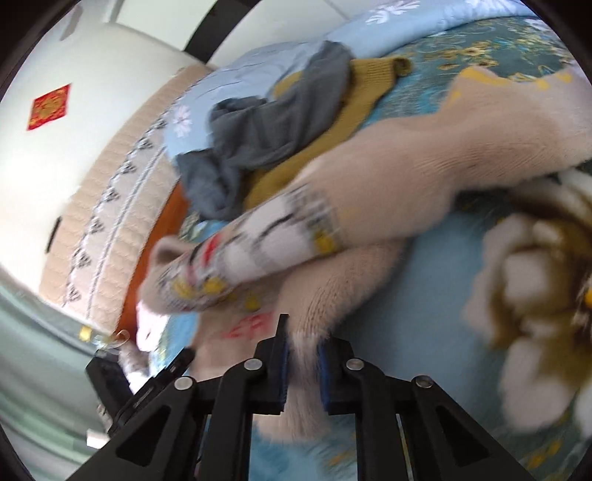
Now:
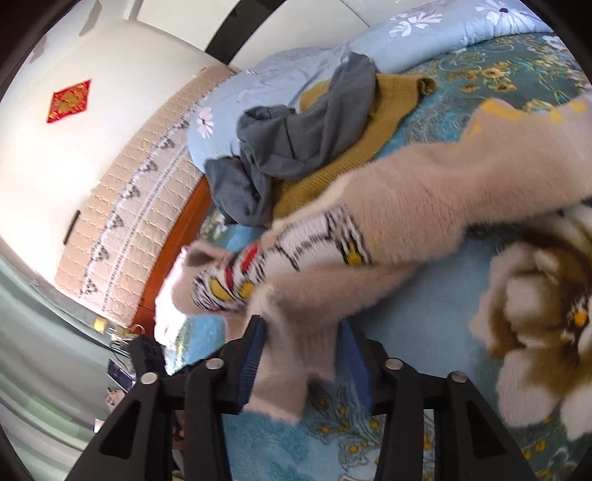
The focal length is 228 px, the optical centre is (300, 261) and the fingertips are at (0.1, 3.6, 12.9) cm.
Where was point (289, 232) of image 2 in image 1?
[250, 218]
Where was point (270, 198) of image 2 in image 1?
[241, 190]
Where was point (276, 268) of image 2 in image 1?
[239, 259]
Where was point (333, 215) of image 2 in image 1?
[293, 194]
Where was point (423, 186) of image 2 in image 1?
[396, 153]
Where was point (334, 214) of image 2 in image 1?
[295, 193]
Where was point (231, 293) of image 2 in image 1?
[196, 289]
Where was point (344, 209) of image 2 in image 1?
[309, 187]
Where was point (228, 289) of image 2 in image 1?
[192, 284]
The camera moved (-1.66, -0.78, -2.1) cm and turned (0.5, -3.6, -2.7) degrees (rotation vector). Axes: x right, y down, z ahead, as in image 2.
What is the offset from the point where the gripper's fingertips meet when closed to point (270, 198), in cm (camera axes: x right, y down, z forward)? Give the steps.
Match in image 1: (241, 190)
Lens distortion: too large to triangulate
Depth: about 35.5 cm
Right of the camera: about -4.7 cm
Down from the camera: about -10.1 cm
Offset = (right, down, depth) - fingertips = (-4.7, -10.1, 35.5) - (0.1, 3.6, 12.9) = (-4.8, -13.7, 22.6) cm
Would the fingertips close on that exact spot? no
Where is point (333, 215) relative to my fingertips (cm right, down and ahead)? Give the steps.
Match in image 1: (293, 194)
Lens distortion: small
Without the rotation = (293, 194) rotated by (-0.5, 3.6, 2.7) degrees = (310, 196)
Shift in x = 310 - 333 = -23 px
Pixels from centre = 310 - 300 = 10 px
Depth = (focal length * move right - pixels from centre * move ahead) / shift = (228 * (-1.66) - 10 * (-2.1)) / (-23) = (-378.48 - (-21)) / (-23) = -357.48 / (-23) = 15.5 cm
Right of the camera = (x - centre x) * depth / focal length = (333 - 300) * 15.5 / 228 = 2.2 cm
Down from the camera = (y - centre y) * depth / focal length = (215 - 261) * 15.5 / 228 = -3.1 cm
Offset = (right, down, depth) - fingertips = (2.2, -3.1, 15.5) - (0.1, 3.6, 12.9) = (2.1, -6.7, 2.6) cm
Would the fingertips close on that exact spot? no
